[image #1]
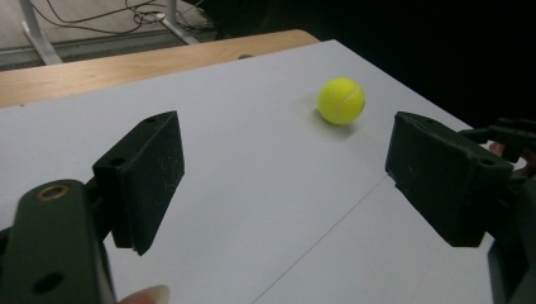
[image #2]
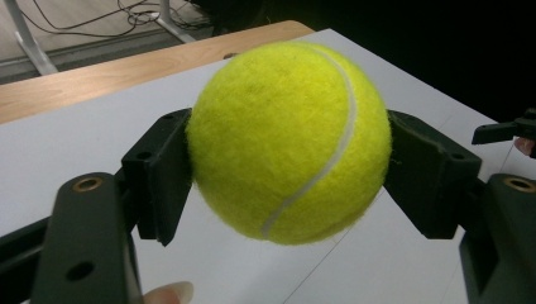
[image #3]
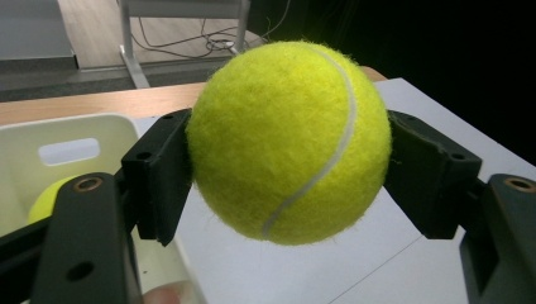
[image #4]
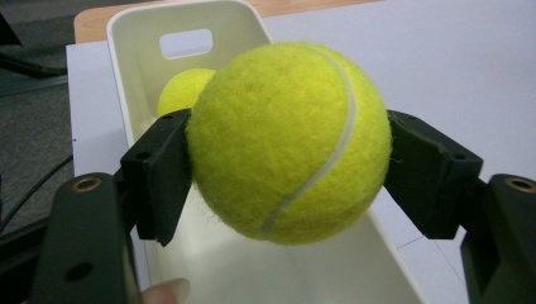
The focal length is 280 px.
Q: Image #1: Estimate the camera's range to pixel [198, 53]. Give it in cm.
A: 49.4 cm
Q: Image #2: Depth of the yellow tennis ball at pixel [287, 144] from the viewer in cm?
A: 7.5 cm
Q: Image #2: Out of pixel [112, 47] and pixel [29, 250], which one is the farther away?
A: Pixel [112, 47]
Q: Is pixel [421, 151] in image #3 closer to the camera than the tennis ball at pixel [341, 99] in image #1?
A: Yes
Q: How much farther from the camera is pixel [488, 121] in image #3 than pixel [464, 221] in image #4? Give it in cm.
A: 93.7 cm
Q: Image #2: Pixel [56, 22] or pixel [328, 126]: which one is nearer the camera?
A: Pixel [328, 126]
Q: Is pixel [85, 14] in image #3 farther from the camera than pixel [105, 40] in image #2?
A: Yes
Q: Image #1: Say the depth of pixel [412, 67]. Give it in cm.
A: 102.2 cm
